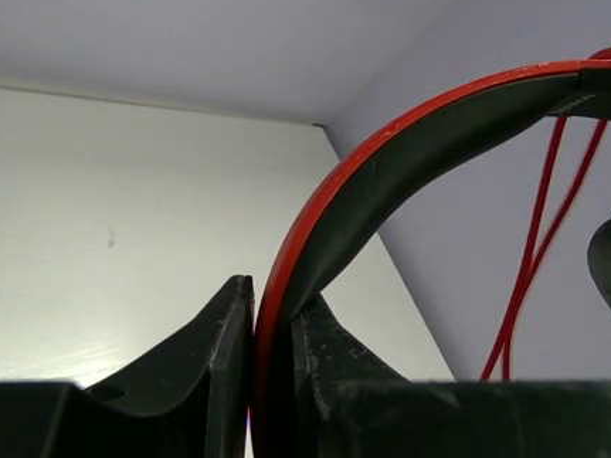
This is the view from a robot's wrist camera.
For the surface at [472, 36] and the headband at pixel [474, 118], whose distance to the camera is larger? the surface at [472, 36]
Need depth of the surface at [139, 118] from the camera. around 67.1 centimeters
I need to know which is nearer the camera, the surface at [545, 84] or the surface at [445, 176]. the surface at [545, 84]
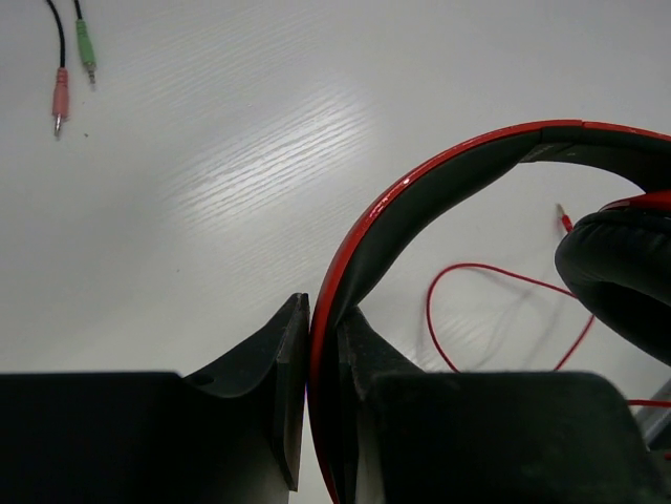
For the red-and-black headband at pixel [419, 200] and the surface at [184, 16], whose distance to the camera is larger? the surface at [184, 16]
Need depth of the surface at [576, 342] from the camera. around 38.2 centimeters
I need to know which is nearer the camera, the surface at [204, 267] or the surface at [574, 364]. the surface at [204, 267]
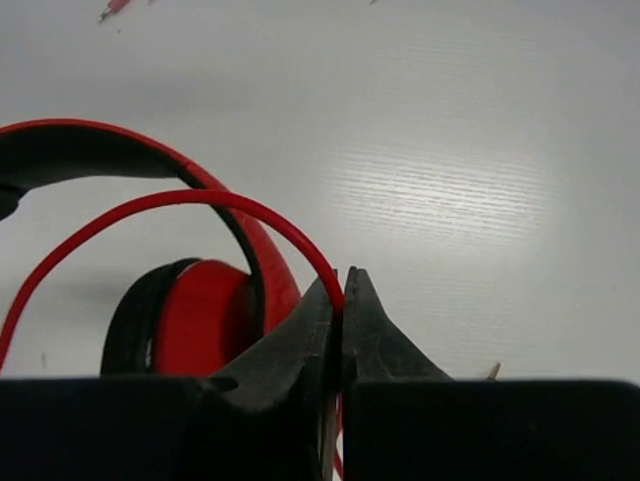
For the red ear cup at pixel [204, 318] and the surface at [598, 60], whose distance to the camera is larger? the surface at [598, 60]
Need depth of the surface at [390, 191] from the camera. around 41.8 centimeters
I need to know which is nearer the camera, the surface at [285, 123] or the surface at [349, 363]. the surface at [349, 363]
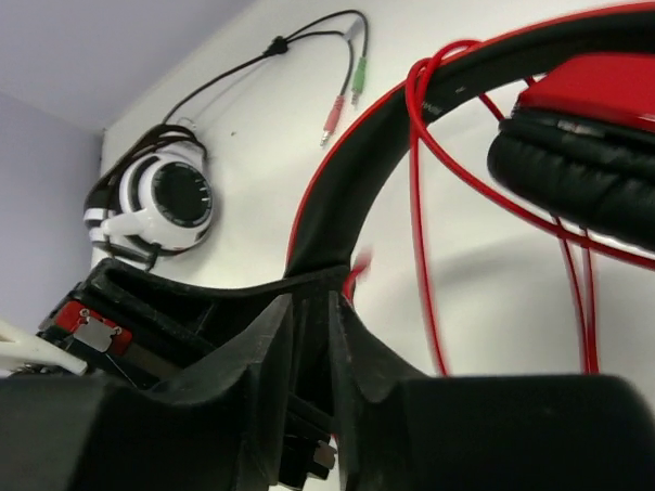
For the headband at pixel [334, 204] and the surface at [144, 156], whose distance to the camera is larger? the surface at [144, 156]
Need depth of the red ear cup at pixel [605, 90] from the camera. around 10.0 centimeters
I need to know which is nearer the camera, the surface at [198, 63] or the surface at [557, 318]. the surface at [557, 318]
